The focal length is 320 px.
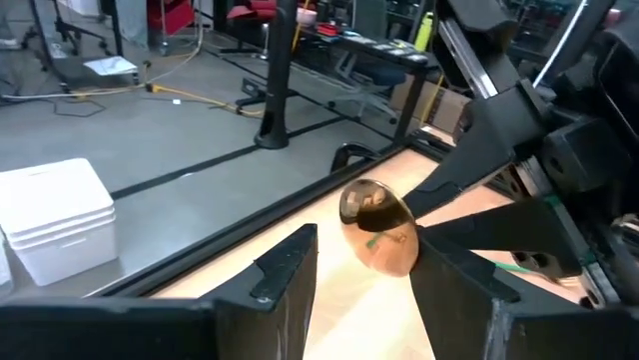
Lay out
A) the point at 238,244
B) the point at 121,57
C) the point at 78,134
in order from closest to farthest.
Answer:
the point at 238,244 → the point at 78,134 → the point at 121,57

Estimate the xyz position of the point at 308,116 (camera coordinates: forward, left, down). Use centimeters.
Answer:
(304.2, 13.5, -62.7)

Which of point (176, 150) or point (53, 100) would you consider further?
point (53, 100)

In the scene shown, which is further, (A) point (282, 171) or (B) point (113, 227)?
(A) point (282, 171)

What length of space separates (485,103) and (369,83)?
3187mm

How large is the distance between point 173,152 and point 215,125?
50.8 cm

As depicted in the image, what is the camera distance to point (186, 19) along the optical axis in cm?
370.4

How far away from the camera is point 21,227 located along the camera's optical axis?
39.66 inches

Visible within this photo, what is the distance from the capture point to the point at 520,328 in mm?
50

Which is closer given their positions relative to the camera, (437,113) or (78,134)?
(78,134)

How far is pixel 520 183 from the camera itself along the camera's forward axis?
0.485 feet

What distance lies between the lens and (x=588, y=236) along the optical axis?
124 mm

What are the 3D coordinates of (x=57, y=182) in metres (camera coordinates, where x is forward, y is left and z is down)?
(1.209, 1.003, -0.003)

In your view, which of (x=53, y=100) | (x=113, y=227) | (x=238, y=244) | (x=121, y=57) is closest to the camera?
(x=238, y=244)

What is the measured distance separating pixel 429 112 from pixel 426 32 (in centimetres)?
111.0

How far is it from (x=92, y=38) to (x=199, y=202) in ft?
9.64

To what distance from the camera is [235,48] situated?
4.20 meters

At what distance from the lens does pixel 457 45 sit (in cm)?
15.6

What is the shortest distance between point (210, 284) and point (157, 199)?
1530 millimetres

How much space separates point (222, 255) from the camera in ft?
1.21

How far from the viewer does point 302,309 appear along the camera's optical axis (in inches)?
3.19

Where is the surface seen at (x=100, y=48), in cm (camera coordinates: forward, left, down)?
(324.0, 225.2, -136.5)

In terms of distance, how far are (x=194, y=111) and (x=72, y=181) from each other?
153.2 centimetres
